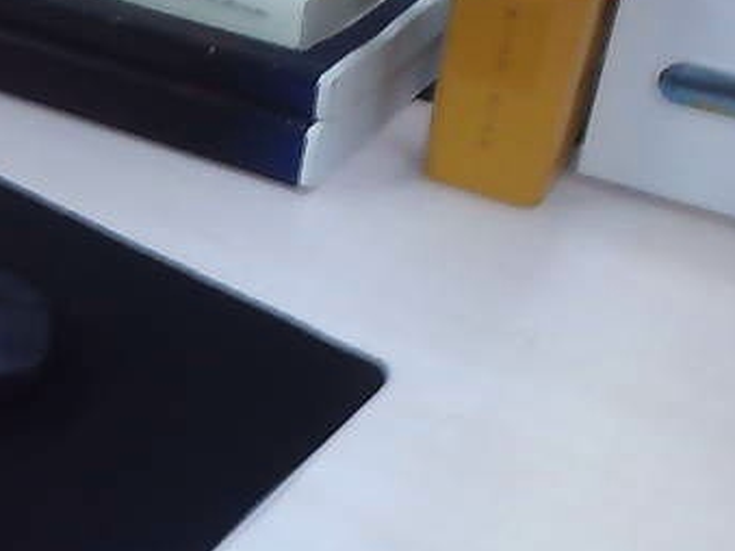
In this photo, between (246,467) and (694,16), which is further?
(694,16)

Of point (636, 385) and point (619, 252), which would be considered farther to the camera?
point (619, 252)

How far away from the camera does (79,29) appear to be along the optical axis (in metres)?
0.465

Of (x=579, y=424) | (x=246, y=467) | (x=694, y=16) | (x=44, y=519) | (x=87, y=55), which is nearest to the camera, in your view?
(x=44, y=519)

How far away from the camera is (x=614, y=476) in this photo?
0.313 metres

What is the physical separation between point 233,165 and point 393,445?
0.615 feet

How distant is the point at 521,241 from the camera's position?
1.399 ft

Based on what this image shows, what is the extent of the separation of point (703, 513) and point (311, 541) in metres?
0.123

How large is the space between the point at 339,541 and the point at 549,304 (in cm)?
15.1

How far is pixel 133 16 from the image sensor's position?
0.460 m

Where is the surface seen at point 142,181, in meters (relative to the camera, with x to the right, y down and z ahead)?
(-0.098, -0.041, 0.432)

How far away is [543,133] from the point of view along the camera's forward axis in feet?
1.429

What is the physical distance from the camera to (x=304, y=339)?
35.1cm

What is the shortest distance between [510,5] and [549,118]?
0.170ft

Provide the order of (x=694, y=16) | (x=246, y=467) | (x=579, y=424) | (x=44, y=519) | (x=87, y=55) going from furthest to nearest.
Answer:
(x=87, y=55)
(x=694, y=16)
(x=579, y=424)
(x=246, y=467)
(x=44, y=519)

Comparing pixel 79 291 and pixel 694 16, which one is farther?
pixel 694 16

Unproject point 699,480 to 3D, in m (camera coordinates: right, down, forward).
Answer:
(0.107, 0.066, 0.315)

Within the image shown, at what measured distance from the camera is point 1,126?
18.04 inches

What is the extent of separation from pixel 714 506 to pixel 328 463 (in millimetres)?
122

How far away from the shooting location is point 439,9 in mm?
532

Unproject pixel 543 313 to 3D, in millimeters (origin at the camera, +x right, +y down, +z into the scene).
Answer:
(69, 15, 384)

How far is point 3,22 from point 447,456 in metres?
0.316

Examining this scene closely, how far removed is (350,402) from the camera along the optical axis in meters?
0.326
